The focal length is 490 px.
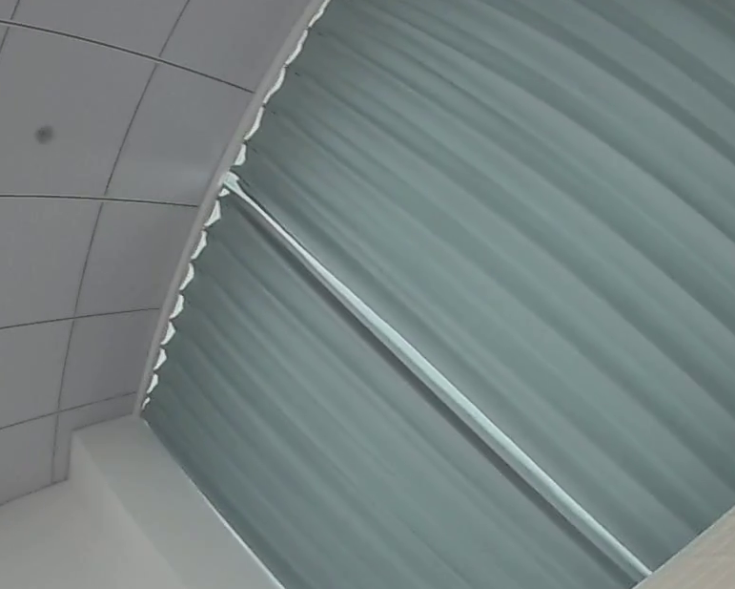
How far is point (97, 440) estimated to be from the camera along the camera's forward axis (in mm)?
2856

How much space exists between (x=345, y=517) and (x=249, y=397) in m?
0.782

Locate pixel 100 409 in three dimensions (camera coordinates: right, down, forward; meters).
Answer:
(-1.629, 0.580, 2.914)

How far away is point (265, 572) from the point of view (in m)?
2.523

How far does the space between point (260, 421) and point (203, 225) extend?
103.9cm

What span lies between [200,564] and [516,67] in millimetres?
2713

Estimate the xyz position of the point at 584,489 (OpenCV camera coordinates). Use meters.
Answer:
(0.764, 0.680, 1.552)

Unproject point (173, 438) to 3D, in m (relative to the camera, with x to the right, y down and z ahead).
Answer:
(-1.214, 0.799, 2.977)

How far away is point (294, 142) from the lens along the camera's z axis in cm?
236.2

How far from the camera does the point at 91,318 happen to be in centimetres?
252.9

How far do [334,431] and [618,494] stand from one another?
50.21 inches

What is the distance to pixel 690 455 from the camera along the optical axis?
1.341 m

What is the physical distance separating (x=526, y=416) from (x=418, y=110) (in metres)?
1.258

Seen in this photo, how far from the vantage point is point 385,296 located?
204.9 centimetres

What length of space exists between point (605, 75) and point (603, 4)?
28.7 cm

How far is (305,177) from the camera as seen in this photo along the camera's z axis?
7.593 feet

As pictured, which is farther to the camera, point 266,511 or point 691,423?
point 266,511

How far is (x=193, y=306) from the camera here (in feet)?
9.170

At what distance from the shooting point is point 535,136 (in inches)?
67.38

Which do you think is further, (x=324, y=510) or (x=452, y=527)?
(x=324, y=510)

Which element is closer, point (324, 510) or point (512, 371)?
point (512, 371)

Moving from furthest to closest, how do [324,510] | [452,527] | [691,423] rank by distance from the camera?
[324,510] > [452,527] > [691,423]

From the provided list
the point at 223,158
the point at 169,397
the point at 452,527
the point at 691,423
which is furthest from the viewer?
the point at 169,397
